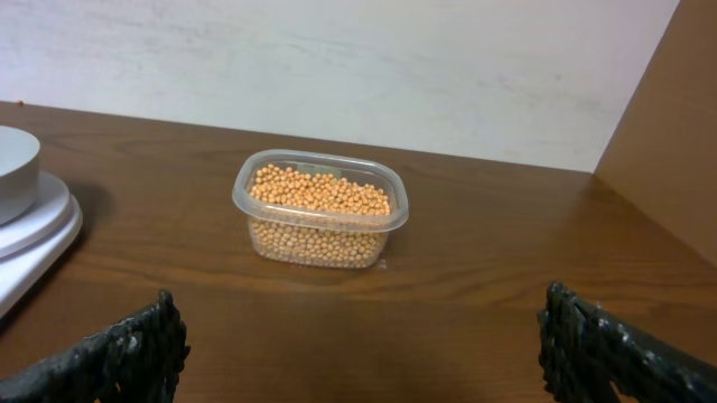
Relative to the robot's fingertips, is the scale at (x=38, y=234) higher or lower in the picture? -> In the picture, the scale at (x=38, y=234) appears higher than the robot's fingertips.
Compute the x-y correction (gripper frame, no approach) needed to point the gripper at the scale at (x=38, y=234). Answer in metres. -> Move 0.249 metres left and 0.071 metres down.
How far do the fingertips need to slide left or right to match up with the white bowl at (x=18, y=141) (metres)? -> Should be 0.287 metres left.
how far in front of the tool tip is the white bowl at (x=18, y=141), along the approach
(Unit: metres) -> Something like 0.225 metres.
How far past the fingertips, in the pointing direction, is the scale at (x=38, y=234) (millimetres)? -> I'd say 172 millimetres.
